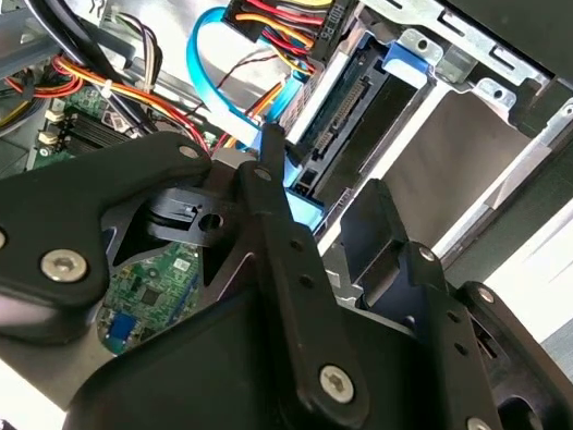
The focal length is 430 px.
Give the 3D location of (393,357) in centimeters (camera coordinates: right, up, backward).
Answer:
(2.1, -2.8, -8.5)

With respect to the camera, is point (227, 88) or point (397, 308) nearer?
point (397, 308)

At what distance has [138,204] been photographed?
93 mm

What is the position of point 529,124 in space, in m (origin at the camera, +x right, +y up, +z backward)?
(0.090, 0.033, -0.157)

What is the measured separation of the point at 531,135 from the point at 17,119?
33.2 cm

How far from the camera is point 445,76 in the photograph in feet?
0.53

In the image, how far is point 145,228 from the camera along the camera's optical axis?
0.11m

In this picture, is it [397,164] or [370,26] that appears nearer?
[370,26]

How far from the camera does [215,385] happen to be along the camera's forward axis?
2.52 inches

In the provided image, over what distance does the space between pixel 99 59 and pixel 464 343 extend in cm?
22.2

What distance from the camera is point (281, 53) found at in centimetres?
20.6

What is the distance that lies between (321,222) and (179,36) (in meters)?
0.19

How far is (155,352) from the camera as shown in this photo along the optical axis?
2.56 inches

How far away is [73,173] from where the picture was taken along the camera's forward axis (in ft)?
0.27

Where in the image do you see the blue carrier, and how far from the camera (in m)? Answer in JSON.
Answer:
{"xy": [409, 59], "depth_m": 0.155}

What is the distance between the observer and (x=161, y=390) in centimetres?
6.0

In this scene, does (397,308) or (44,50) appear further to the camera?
(44,50)
